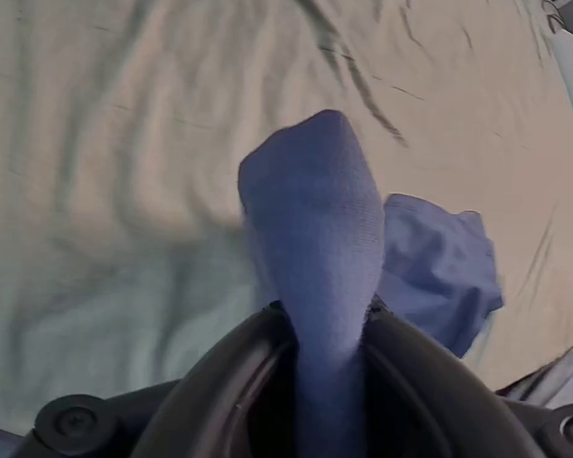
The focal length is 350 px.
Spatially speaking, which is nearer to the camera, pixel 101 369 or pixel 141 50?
pixel 101 369

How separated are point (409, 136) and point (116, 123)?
0.31m

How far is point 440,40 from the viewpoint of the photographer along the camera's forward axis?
44.0cm

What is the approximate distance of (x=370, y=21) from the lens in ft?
1.24

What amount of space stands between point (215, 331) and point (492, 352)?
35.0cm

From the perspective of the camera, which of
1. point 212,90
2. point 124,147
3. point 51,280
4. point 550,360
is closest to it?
point 51,280

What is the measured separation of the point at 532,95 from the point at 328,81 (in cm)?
53.0

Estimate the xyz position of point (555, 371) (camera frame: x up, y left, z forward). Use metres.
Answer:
(-0.289, -0.445, 0.472)

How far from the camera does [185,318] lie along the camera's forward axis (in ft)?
0.84

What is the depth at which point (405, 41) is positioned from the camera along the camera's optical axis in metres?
0.40

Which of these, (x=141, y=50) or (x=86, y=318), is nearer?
(x=86, y=318)

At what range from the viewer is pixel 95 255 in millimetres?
234

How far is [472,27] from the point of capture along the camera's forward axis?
1.629ft

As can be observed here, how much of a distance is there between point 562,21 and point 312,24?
1213 millimetres

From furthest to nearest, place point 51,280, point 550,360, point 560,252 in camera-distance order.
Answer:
point 560,252
point 550,360
point 51,280

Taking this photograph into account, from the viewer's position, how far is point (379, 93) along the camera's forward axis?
1.198 ft

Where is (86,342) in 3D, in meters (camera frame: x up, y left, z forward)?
(-0.087, 0.142, 0.223)

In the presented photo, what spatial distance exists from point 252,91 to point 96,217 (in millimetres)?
173

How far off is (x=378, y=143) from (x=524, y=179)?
1.063ft

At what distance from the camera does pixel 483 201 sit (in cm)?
42.4

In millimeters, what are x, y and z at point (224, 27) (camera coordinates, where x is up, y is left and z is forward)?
(187, 66, 293)

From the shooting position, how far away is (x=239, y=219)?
0.28 metres

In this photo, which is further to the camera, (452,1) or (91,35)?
(452,1)
